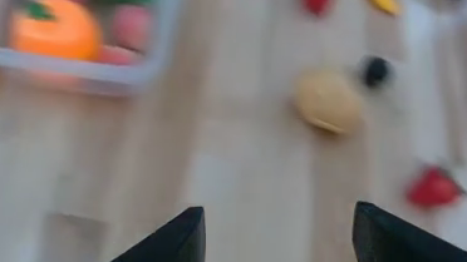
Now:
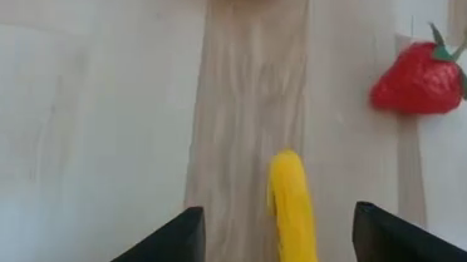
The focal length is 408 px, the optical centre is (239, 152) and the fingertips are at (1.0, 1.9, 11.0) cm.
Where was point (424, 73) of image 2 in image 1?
[432, 180]
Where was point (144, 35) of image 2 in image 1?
[282, 164]
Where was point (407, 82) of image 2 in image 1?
[424, 186]
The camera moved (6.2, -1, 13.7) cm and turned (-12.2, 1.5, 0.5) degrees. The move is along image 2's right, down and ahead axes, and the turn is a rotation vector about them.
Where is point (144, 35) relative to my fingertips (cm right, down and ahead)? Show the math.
Match in image 1: (282, 164)
Lens distortion: small
With the camera's turn undone = (282, 164) rotated by (12.2, -1.5, -0.5) degrees = (272, 76)
Disparity in x = 272 - 144 = 128 px
Pixels from centre = 272 - 239 = 33 px
Depth = (focal length * move right - pixels from centre * move ahead) / disparity = (408 * 6.2 - 33 * 13.7) / 128 = (2529.6 - 452.1) / 128 = 2077.5 / 128 = 16.2 cm
Right of the camera = (x - centre x) * depth / focal length = (144 - 239) * 16.2 / 408 = -3.8 cm
Down from the camera = (y - centre y) * depth / focal length = (35 - 152) * 16.2 / 408 = -4.6 cm
From the fingertips = (right, down, depth) - fingertips = (-3.8, -4.6, 16.2) - (1.0, 1.9, 11.0) = (-4.8, -6.5, 5.2) cm
Between the fingers? no
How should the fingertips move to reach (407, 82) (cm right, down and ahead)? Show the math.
Match in image 1: (424, 186)
Lens distortion: small, but the shift is too small to rely on once the turn is undone
Depth ~ 16.5 cm
Right of the camera = (x - centre x) * depth / focal length = (407 - 239) * 16.5 / 408 = 6.8 cm
Down from the camera = (y - centre y) * depth / focal length = (82 - 152) * 16.5 / 408 = -2.8 cm
From the fingertips = (right, down, depth) - fingertips = (6.8, -2.8, 16.5) - (1.0, 1.9, 11.0) = (5.8, -4.7, 5.5) cm
Between the fingers? no
